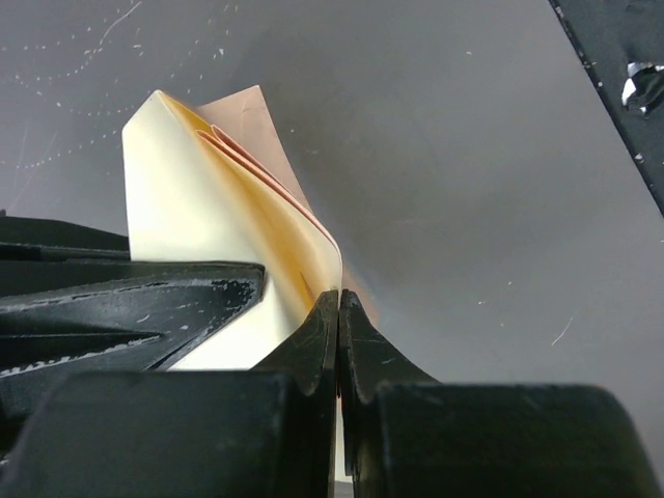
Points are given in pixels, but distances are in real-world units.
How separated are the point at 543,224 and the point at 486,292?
2.23 inches

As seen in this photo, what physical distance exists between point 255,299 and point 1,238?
7.4 centimetres

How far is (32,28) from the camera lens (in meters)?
0.250

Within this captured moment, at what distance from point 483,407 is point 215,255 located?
10.5cm

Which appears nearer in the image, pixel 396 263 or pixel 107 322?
pixel 107 322

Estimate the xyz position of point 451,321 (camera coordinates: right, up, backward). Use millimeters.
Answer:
(77, -48, -271)

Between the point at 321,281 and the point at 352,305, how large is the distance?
0.092 feet

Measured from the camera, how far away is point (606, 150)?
179 millimetres

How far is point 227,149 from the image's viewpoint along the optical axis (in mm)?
133

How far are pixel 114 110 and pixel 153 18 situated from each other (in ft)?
0.248

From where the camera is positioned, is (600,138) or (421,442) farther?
(600,138)

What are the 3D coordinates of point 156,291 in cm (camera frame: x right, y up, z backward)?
(-5.2, -1.2, -11.7)

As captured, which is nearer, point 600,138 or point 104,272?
point 104,272

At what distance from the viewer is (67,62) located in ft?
0.841

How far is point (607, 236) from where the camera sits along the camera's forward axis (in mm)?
200

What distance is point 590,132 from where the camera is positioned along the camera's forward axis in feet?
0.579

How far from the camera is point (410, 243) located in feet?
0.806

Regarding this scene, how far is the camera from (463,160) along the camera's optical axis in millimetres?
204

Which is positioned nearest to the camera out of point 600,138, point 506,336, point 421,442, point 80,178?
point 421,442

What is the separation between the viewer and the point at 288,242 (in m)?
0.146

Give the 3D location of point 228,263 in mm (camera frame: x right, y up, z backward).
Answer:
(-34, -4, -128)

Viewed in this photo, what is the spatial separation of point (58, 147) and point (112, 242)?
24.5 centimetres

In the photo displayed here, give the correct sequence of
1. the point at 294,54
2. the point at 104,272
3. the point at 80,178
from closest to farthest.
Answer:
the point at 104,272
the point at 294,54
the point at 80,178
